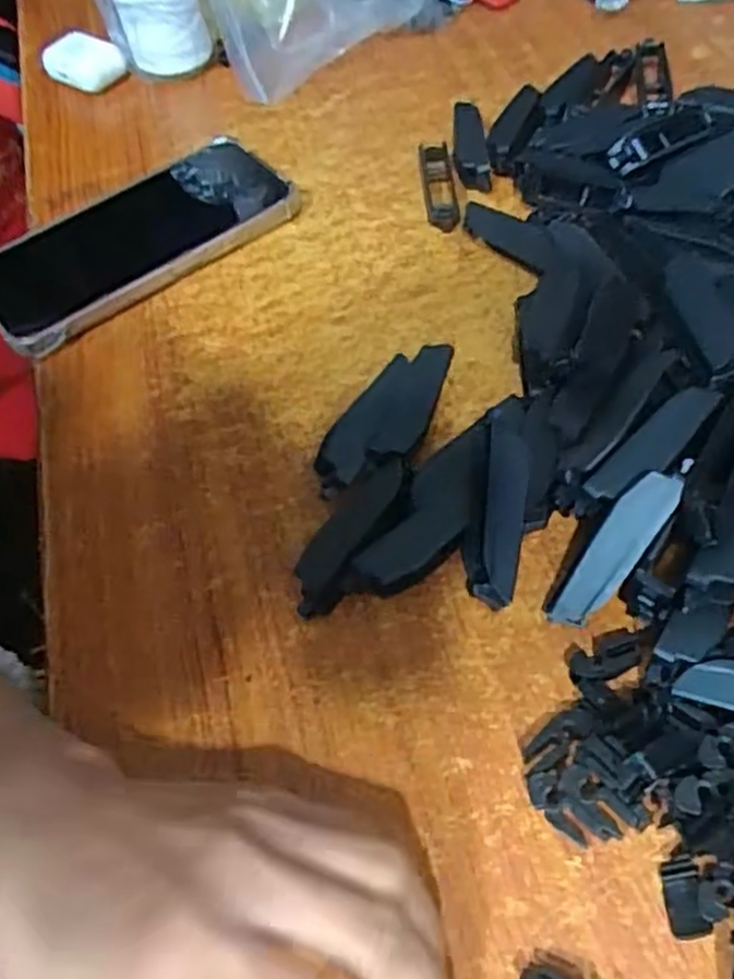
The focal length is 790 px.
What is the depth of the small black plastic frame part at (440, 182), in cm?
44.3
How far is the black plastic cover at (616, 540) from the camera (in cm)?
28.8
